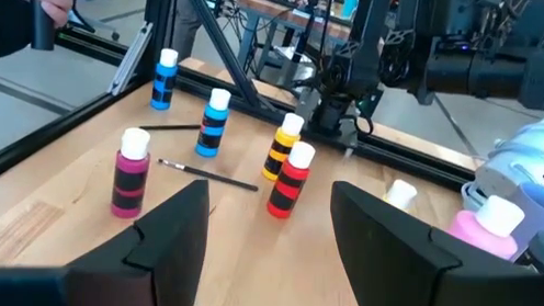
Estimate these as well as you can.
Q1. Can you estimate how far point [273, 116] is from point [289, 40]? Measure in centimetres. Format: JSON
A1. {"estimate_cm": 294.1}

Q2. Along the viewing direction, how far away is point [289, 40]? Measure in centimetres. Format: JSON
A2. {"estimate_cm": 342.7}

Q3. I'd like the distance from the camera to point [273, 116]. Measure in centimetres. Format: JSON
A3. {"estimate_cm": 67.5}

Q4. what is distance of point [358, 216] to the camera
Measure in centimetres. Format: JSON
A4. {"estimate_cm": 8.9}

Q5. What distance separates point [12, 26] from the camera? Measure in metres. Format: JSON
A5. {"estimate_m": 0.410}

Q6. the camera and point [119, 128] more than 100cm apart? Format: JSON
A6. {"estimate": false}

